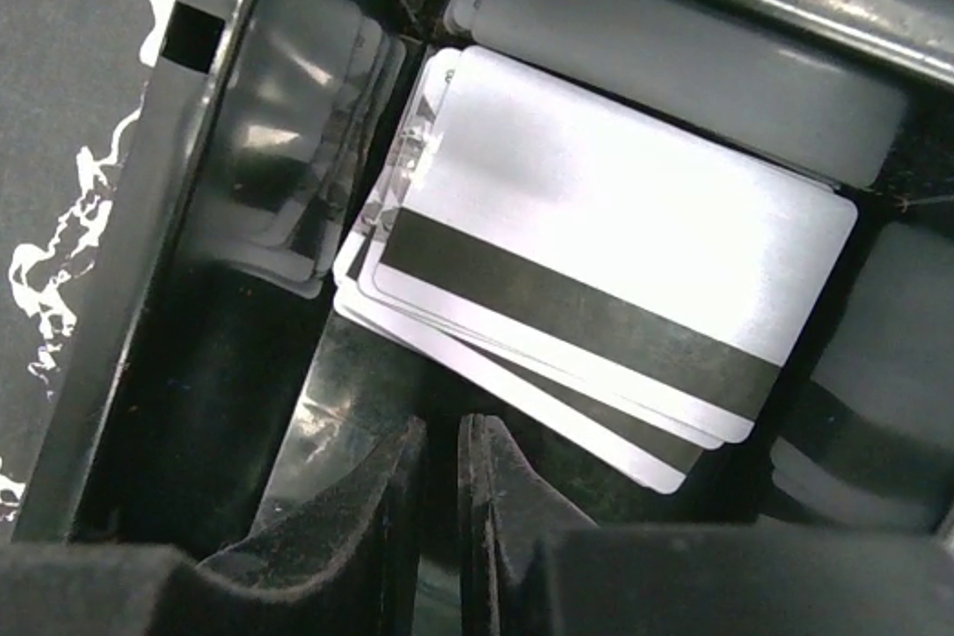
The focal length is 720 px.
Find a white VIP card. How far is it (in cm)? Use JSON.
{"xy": [575, 232], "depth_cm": 14.8}
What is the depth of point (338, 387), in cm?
17.2
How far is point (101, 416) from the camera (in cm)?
9.5
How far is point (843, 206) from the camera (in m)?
0.14
